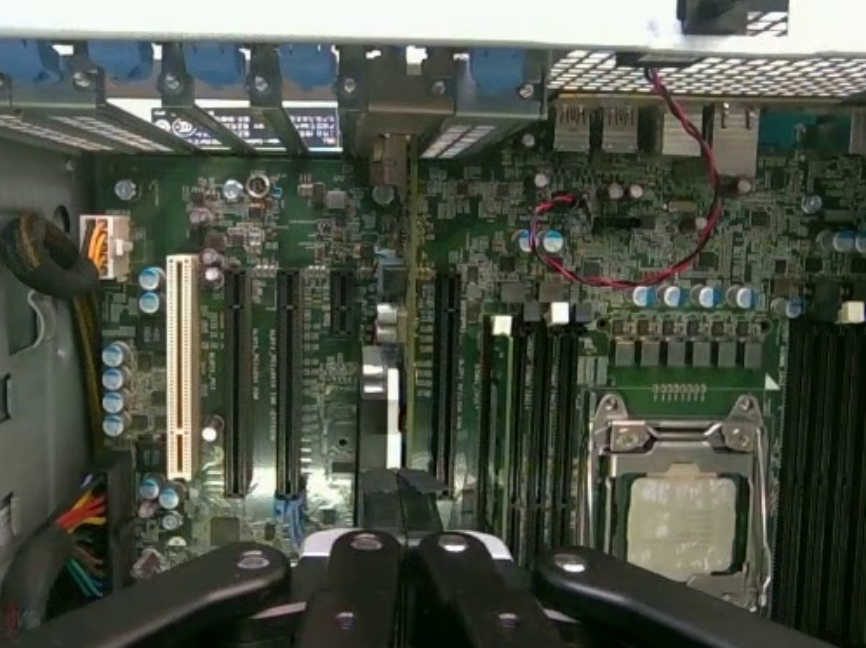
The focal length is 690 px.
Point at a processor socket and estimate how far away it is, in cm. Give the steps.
Position in the image: (689, 511)
Opposite edges: (585, 500), (766, 502)
Span in pixels = sqrt((766 - 585)**2 + (502 - 500)**2) = 181 px
Actual span ~ 7.4 cm
Depth = focal length * actual span / span in pixels = 690 * 7.4 / 181 = 28.2 cm
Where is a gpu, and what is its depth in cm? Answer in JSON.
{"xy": [388, 407], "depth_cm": 20.1}
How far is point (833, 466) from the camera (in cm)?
27.7
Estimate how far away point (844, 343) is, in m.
0.268
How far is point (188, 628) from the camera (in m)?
0.087
